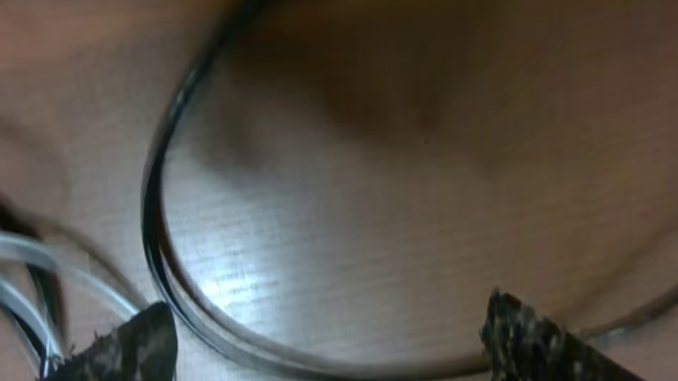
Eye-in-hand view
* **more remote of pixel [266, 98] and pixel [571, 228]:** pixel [571, 228]
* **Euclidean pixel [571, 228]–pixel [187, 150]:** 13.0 centimeters
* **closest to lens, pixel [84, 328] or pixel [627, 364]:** pixel [84, 328]
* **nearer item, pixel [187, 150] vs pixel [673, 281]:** pixel [187, 150]
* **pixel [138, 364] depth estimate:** 7.4 centimeters
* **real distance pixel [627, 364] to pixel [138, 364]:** 18.1 centimeters
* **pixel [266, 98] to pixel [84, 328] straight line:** 10.1 centimeters
